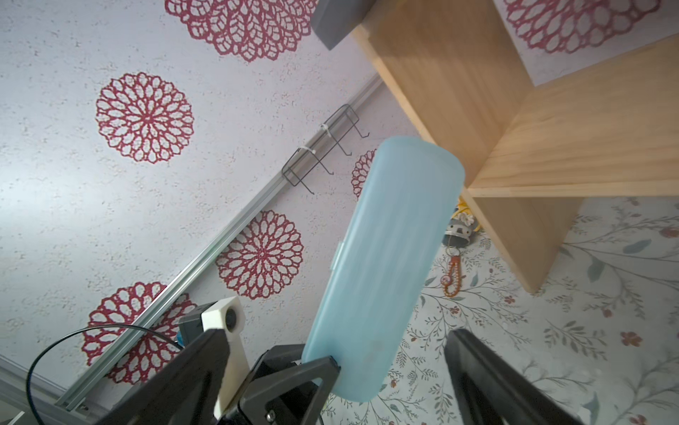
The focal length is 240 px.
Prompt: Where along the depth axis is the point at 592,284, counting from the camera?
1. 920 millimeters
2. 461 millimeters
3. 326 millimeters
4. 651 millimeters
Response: 3. 326 millimeters

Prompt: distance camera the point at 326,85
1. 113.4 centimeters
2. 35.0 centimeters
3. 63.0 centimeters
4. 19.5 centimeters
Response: 3. 63.0 centimeters

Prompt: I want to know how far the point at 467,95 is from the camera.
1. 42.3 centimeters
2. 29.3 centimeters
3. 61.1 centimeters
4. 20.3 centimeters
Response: 2. 29.3 centimeters

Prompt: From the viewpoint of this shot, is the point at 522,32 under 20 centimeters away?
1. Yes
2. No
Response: 2. No

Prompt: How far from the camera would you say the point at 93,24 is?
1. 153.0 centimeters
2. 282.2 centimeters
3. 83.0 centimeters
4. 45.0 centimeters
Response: 4. 45.0 centimeters

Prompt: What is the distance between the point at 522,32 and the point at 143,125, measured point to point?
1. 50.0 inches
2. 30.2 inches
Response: 2. 30.2 inches

